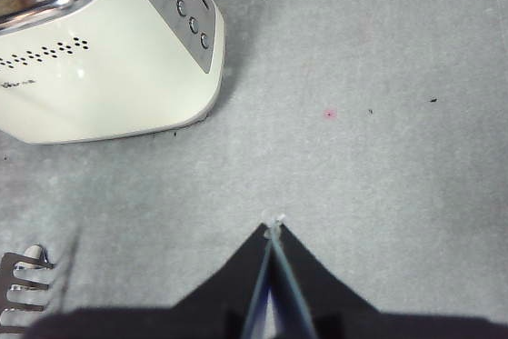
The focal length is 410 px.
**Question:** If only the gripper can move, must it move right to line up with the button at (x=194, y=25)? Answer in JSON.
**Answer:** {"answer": false}

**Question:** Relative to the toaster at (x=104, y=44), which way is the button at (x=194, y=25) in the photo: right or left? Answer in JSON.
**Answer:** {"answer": "right"}

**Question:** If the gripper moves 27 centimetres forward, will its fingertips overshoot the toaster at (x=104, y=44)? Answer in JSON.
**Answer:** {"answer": true}

